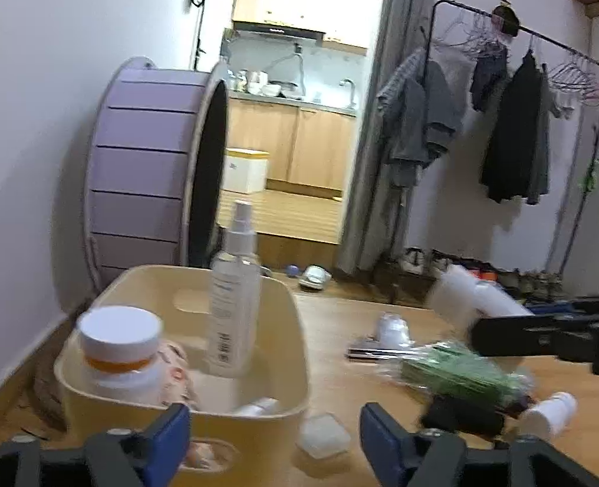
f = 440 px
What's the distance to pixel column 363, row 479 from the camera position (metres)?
about 0.25 meters

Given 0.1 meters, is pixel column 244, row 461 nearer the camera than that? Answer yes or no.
no

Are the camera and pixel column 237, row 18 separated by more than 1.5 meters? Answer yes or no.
yes

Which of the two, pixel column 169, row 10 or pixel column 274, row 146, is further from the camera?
pixel column 274, row 146

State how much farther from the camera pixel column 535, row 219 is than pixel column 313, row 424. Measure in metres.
about 1.92 meters

